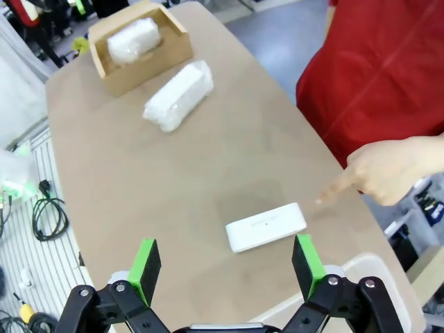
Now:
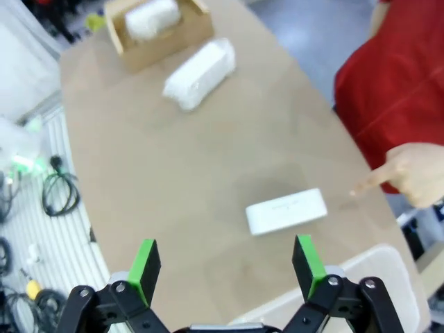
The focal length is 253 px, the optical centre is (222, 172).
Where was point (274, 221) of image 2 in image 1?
[254, 237]
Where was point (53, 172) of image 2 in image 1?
[42, 197]
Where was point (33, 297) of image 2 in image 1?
[27, 321]
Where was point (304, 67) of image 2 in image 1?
[288, 83]
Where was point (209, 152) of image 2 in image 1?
[189, 172]
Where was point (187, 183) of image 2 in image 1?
[169, 203]
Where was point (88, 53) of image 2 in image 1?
[72, 78]
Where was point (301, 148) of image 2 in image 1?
[280, 164]
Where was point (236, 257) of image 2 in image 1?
[220, 274]
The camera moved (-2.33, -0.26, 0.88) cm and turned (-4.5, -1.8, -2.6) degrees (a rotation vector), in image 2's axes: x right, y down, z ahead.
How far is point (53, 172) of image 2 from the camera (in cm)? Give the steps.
Same point in image 1: (42, 197)
Lens distortion: too large to triangulate
Depth ≈ 68.8 cm
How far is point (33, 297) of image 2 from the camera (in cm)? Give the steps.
Same point in image 1: (27, 321)
Lens distortion: too large to triangulate
Depth ≈ 57.2 cm
